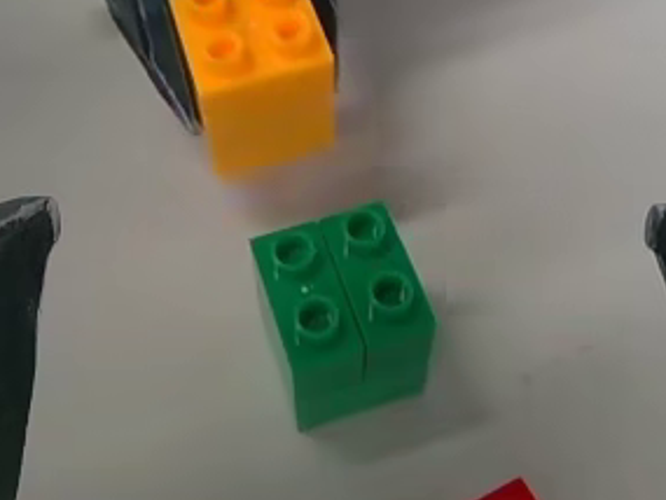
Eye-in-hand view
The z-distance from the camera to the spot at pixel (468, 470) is 21 centimetres.
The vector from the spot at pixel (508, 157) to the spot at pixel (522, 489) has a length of 10 centimetres.
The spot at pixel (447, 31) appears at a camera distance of 27 centimetres.
